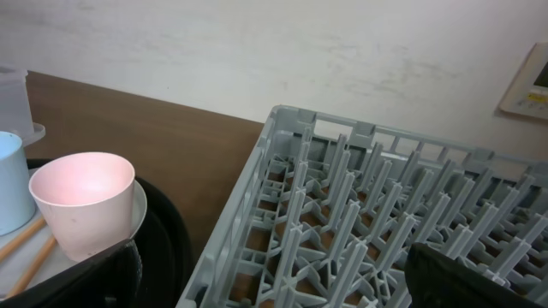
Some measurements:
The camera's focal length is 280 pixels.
Prompt: is the point at column 373, row 187 behind the point at column 296, row 53 depth-wise
True or false?
Response: False.

Prompt: Distance between the point at column 177, row 224 and the point at column 373, row 187 please
Reply in plain English.
Response: About 27.1 centimeters apart.

Prompt: What's the distance to the point at column 139, row 258 from the camera position? Reply in plain English.
Response: Its depth is about 9.6 centimeters.

Prompt: is the camera less than 40 centimeters away from the point at column 177, row 224
True or false?
Response: True.

